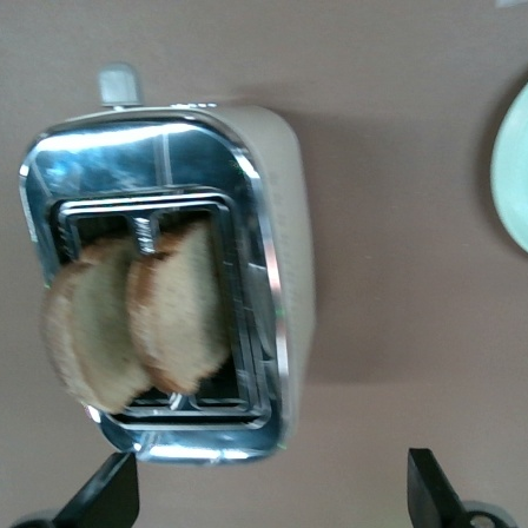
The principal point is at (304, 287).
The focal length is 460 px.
Input: Express the location of the slice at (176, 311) relative to the camera as a 3D vector in cm, with the axes being x right, y down, z forward.
Output: (-7.3, 1.4, 26.1)
